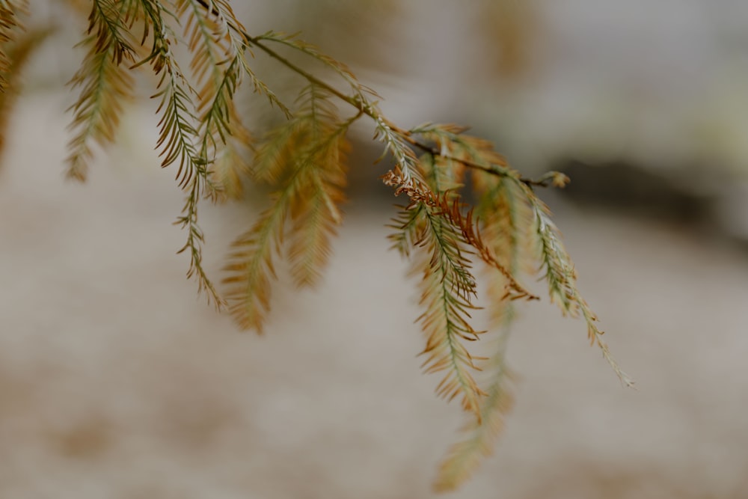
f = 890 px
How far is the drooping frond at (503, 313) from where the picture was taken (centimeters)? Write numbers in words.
thirty-one centimetres

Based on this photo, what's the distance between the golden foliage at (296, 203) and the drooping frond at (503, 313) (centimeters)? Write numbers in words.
eight centimetres

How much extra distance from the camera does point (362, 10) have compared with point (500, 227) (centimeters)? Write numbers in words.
fourteen centimetres

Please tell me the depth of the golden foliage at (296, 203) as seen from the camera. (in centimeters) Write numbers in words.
thirty centimetres

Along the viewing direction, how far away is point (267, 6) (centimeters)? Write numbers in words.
forty-six centimetres

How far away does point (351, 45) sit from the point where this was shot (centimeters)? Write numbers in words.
forty-three centimetres

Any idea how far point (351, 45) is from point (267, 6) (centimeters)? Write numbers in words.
six centimetres

